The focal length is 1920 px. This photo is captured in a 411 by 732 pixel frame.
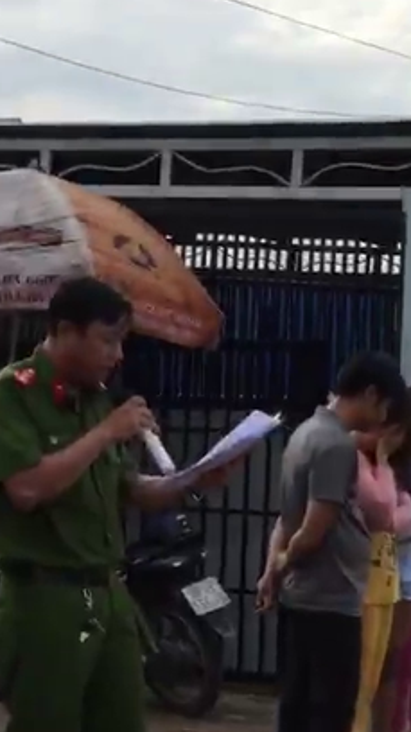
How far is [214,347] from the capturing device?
32.3 feet

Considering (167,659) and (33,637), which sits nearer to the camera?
(33,637)

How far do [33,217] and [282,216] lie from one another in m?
2.09

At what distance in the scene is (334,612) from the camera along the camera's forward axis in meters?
6.61

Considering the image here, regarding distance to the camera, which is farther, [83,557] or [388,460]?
[388,460]

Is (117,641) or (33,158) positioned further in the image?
(33,158)

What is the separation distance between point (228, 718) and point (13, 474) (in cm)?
478

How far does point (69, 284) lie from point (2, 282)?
3714 mm

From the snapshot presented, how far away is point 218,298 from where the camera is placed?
10.7 m

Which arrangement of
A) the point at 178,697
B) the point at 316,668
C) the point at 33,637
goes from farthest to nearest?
the point at 178,697, the point at 316,668, the point at 33,637

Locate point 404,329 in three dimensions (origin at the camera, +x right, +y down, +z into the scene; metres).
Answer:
(1.01, -0.19, 9.70)

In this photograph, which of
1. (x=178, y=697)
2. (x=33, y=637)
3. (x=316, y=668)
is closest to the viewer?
(x=33, y=637)

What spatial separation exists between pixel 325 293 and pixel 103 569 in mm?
5089

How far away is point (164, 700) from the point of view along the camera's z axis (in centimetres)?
969

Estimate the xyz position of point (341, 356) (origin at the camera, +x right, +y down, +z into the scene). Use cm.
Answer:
(73, -5, 1029)

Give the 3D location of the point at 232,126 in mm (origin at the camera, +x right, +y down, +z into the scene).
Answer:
(144, -1255, 10237)

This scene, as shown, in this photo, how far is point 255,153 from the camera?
10.4m

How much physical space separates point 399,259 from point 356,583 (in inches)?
158

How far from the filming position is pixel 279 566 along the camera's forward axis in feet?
21.9

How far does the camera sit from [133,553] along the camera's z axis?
31.7ft

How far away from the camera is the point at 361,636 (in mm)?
6834

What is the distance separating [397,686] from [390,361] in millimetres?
1837

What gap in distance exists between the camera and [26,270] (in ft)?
29.5
